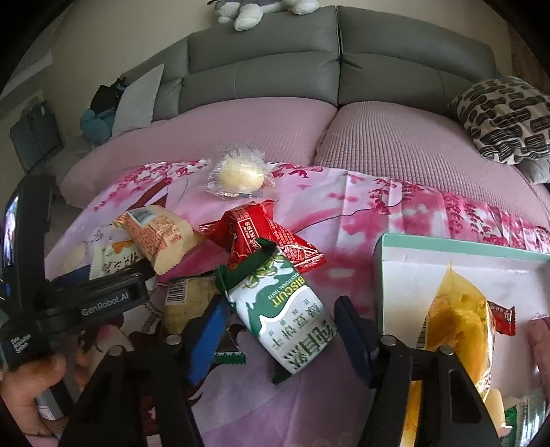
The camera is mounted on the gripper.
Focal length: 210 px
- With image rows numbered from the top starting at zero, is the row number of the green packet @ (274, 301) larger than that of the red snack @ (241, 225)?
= yes
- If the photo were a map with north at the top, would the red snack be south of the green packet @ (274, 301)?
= no
